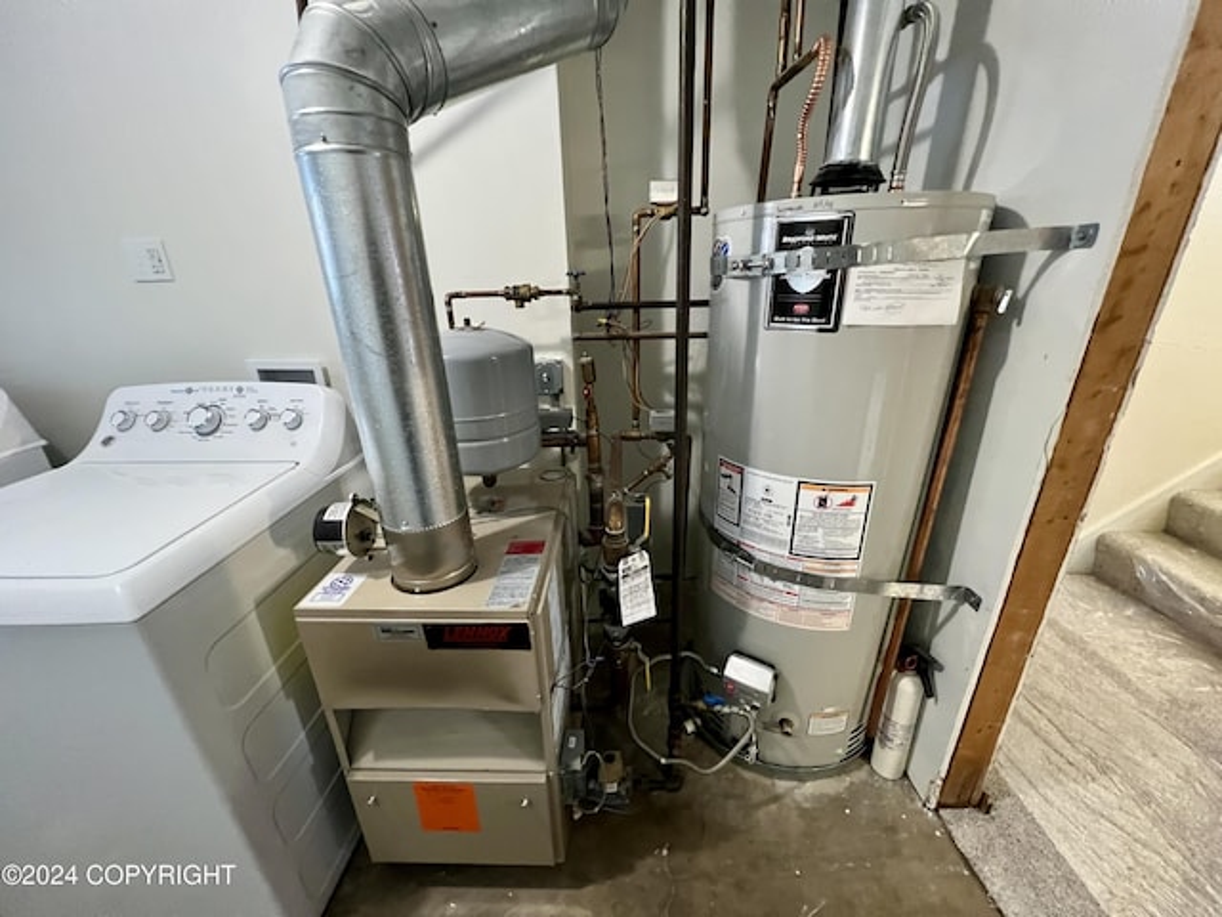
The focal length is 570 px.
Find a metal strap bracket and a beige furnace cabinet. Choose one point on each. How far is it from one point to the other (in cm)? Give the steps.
Metal strap bracket: pixel (905, 251), depth ~ 111.5 cm
Beige furnace cabinet: pixel (457, 684), depth ~ 118.7 cm
Difference across the image ~ 126.3 cm
Depth difference = 118.7 - 111.5 = 7.2 cm
Distance = sqrt(difference across the image**2 + depth difference**2) = sqrt(126.3**2 + 7.2**2) = 126.5 cm
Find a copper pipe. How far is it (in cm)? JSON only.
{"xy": [936, 486], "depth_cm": 136.7}
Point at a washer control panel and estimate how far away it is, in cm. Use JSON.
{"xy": [220, 423], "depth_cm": 150.6}
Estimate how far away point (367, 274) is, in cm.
99.9
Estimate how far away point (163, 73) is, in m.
1.46
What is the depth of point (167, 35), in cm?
143.0
